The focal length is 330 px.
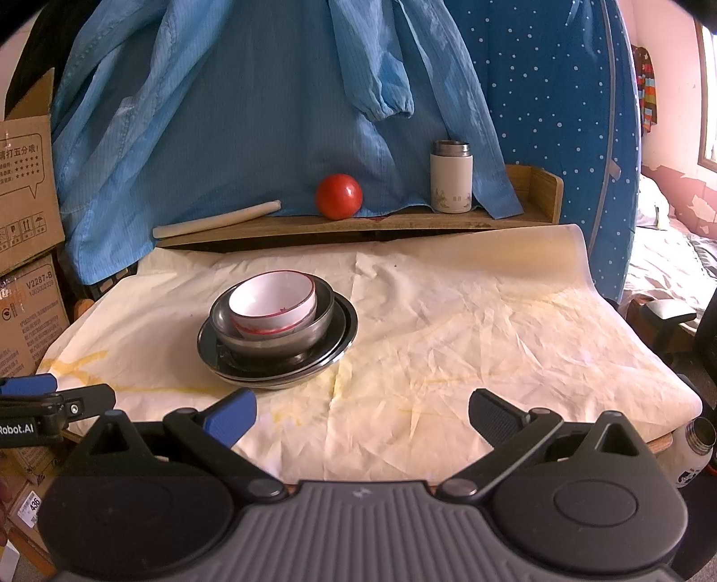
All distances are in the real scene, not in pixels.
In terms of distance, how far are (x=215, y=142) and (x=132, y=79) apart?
0.203 meters

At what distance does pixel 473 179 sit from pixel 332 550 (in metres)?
0.535

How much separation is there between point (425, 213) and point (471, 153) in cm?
12.6

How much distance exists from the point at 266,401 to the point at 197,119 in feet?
1.550

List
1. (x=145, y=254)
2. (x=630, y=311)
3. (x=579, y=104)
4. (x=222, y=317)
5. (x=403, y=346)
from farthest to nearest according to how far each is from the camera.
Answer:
1. (x=630, y=311)
2. (x=145, y=254)
3. (x=579, y=104)
4. (x=403, y=346)
5. (x=222, y=317)

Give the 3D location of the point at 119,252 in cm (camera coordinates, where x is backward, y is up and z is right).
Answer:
(-44.0, 9.7, -41.1)

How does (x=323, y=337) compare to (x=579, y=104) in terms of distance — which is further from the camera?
(x=579, y=104)

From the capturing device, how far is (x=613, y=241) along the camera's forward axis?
0.482 meters

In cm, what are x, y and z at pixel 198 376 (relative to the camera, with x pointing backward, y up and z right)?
(-30.8, -7.0, -17.2)

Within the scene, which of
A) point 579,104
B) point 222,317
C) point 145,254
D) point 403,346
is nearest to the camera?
point 222,317

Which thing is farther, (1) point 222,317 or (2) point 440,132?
(2) point 440,132

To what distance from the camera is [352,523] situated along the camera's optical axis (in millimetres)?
47

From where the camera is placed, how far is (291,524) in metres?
0.045

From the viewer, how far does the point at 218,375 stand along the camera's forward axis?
0.278m

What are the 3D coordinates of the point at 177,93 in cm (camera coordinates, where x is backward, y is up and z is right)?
(-34.9, 31.7, -27.3)

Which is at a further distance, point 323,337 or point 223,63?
point 223,63

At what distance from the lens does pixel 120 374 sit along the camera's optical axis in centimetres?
30.9

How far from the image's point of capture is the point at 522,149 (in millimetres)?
480

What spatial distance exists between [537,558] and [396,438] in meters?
0.206

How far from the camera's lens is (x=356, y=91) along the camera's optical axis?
338 mm

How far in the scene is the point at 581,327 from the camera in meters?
0.328

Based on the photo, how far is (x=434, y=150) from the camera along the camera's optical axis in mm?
450

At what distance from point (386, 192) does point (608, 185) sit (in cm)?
40.8
